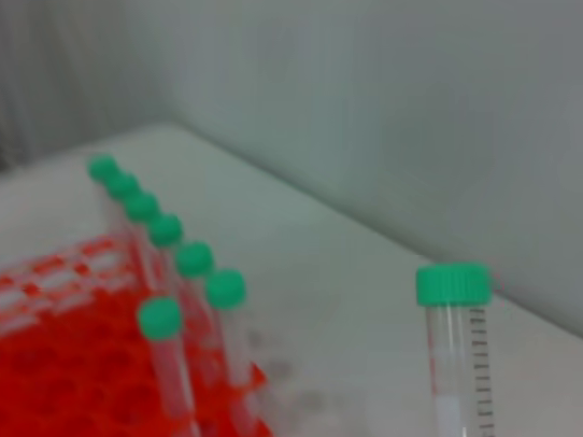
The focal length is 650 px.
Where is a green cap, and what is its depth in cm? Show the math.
Pixel: (160, 319)
Opposite edges: (138, 321), (181, 316)
Size in the image = √((181 − 138)² + (321 − 316)²) = 43 px
Actual size ≈ 2.1 cm
Depth = focal length × actual size ÷ size in the image = 650 × 2.1 ÷ 43 = 31.7 cm
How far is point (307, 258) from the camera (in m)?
0.556
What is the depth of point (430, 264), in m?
0.543
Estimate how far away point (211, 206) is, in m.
0.643
